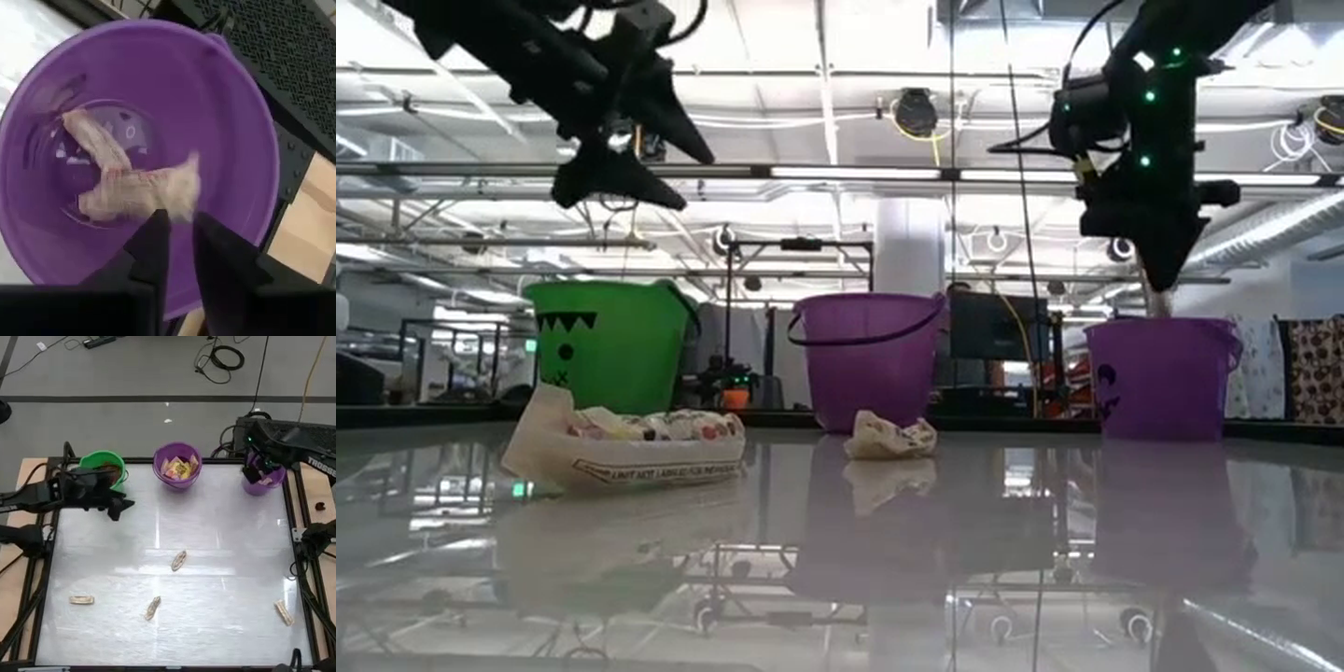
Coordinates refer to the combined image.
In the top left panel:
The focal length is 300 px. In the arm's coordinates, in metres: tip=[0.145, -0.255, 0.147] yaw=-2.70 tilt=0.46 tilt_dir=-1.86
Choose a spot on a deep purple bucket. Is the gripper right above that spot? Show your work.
Deep purple bucket: at (133, 148)
Spot straight below the gripper: (108, 185)
Offset right in the picture ≈ 0.017 m
Offset up in the picture ≈ 0.031 m
Picture right, in the arm's axes = (cos(yaw), sin(yaw)) = (cos(-2.70), sin(-2.70)) = (-0.904, -0.427)
Picture up, in the arm's axes = (-sin(yaw), cos(yaw)) = (0.427, -0.904)
Move = offset right × picture right + offset up × picture up = 0.017 × (-0.904, -0.427) + 0.031 × (0.427, -0.904) = (-0.002, -0.035) m
Goal = tip + move = (0.145, -0.255) + (-0.002, -0.035) = (0.143, -0.290) m
Length of the move = √((-0.002)² + (-0.035)²) = 0.035 m
Lined up (within 0.02 m)? 0.035 ≥ 0.02, so no
